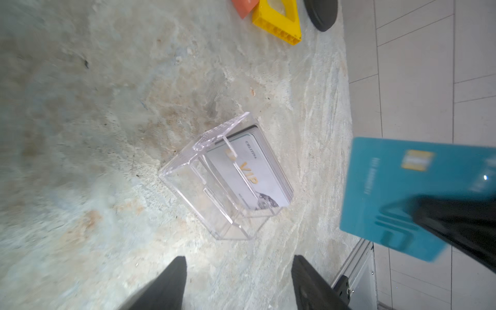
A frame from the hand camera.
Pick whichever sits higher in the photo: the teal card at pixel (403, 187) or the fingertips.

The teal card at pixel (403, 187) is higher in the photo.

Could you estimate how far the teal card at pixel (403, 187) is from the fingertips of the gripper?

Close to 13.0 cm.

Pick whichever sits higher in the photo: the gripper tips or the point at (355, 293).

In the photo, the gripper tips appear higher than the point at (355, 293).

